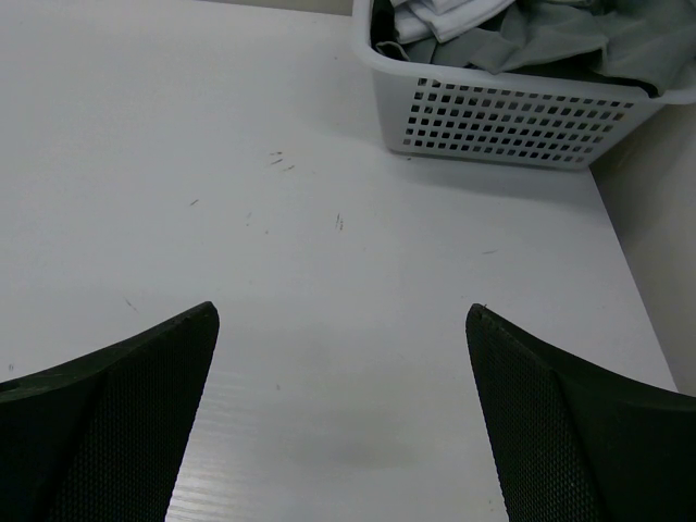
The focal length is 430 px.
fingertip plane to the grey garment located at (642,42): 0.233 meters
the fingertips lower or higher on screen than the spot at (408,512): higher
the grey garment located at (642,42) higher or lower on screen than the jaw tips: higher
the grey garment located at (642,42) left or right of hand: right
